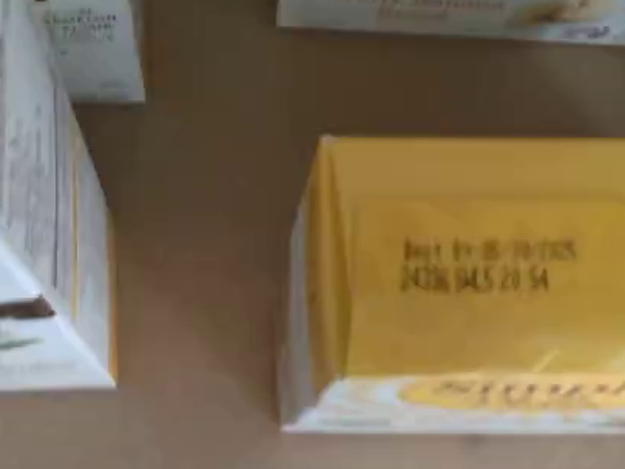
- what is distance of the surface at (425,37) to the camera
Report lengths in m.
- Approximately 0.327m
- How far from the camera would you say the surface at (482,364) is? Report lengths in m.
- Approximately 0.159m
- Estimate how far the surface at (482,364) lies from the surface at (579,378) in the physical scene. Report lengths in m.
- Approximately 0.020m
